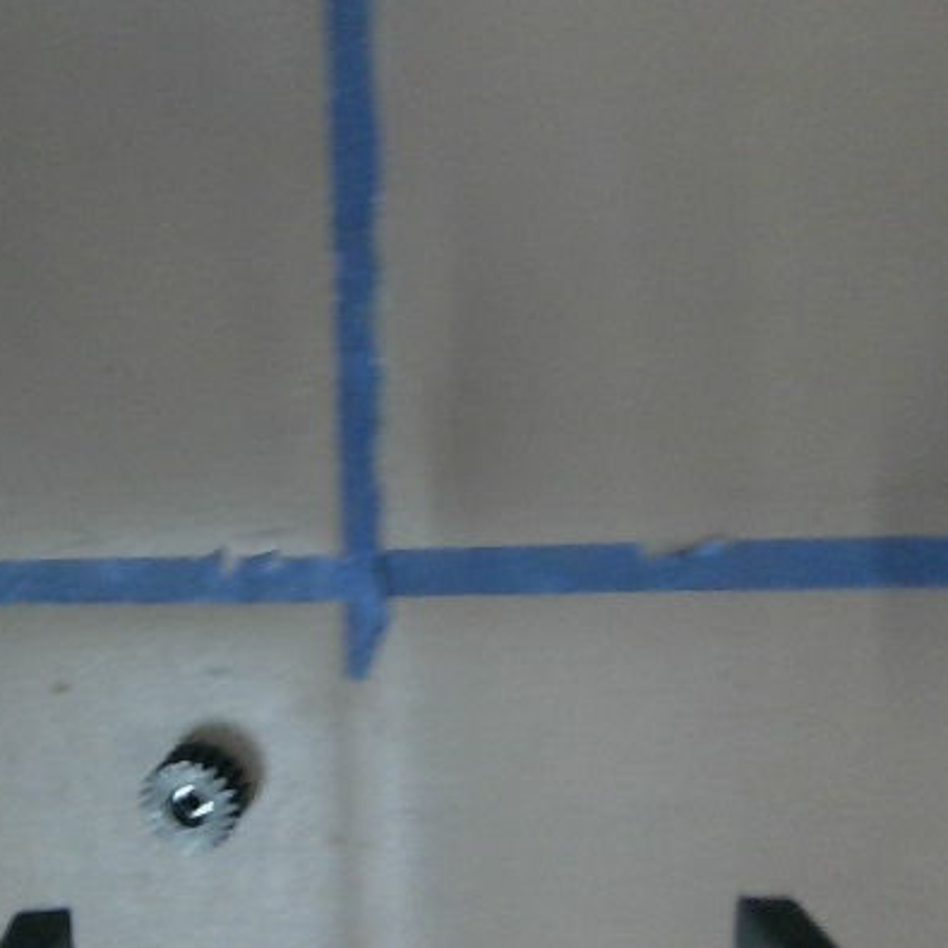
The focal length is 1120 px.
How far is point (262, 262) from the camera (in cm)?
24.4
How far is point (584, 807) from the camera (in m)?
0.256
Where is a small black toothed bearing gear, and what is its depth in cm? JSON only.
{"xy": [195, 795], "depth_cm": 27.2}
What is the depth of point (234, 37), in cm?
23.6
